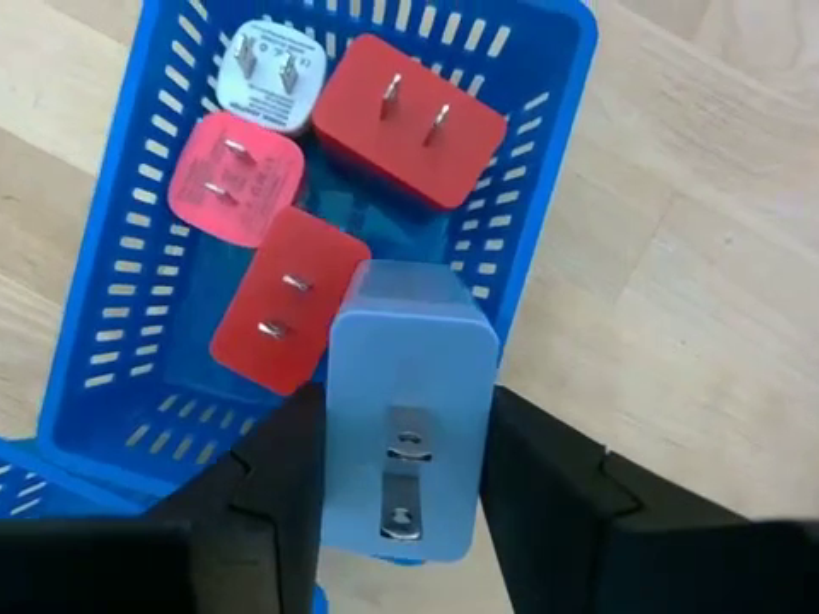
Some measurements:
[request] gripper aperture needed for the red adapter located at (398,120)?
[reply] Measured across, the red adapter located at (398,120) comes to 0.028 meters.
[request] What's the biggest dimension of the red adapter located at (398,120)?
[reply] The longest side of the red adapter located at (398,120) is approximately 0.045 meters.
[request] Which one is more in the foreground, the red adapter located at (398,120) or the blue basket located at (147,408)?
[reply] Out of the red adapter located at (398,120) and the blue basket located at (147,408), closest to the camera is the red adapter.
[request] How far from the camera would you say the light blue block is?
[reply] Seen from the camera, the light blue block lies at a depth of 0.087 meters.
